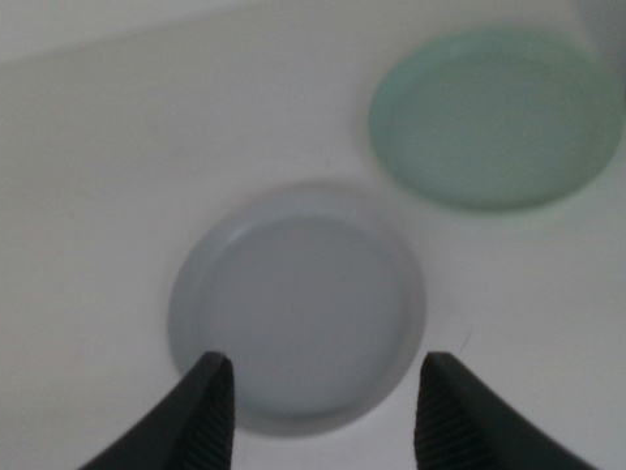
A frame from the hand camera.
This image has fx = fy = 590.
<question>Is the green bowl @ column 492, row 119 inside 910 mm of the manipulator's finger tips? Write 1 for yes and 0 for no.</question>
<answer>1</answer>
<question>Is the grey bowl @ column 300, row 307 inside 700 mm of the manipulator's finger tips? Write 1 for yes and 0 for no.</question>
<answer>1</answer>
